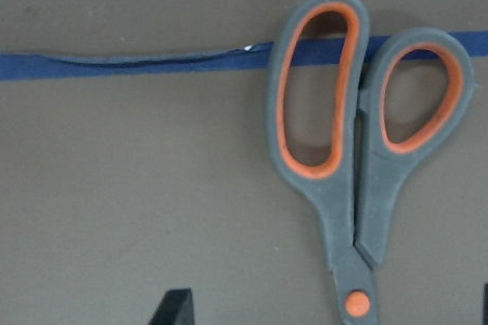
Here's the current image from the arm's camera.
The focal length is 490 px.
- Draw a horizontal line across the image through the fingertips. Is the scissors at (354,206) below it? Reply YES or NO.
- NO
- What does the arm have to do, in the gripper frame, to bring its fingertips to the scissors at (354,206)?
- 10 millimetres right; 20 millimetres up; 36 millimetres forward
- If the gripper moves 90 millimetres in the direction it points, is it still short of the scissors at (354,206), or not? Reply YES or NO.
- NO
